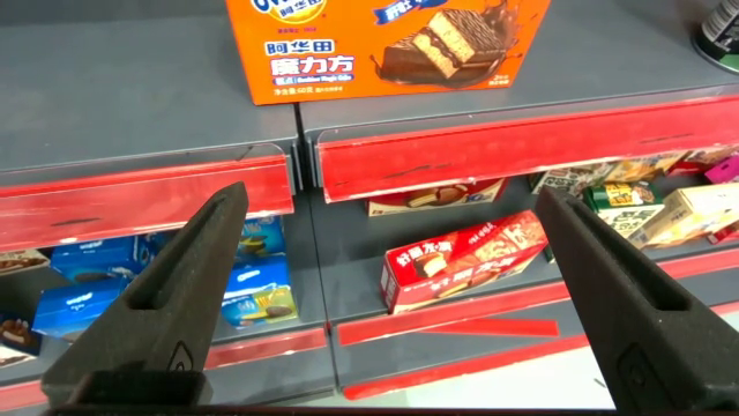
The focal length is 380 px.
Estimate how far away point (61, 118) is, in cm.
23.7
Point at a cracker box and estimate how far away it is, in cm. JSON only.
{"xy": [460, 260], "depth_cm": 53.7}
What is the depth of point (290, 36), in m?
0.22
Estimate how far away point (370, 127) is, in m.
0.25
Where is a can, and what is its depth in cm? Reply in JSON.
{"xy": [717, 36], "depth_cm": 29.7}
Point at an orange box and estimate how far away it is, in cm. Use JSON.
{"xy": [327, 50], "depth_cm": 23.1}
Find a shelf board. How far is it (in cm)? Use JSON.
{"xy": [355, 237], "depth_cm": 66.5}
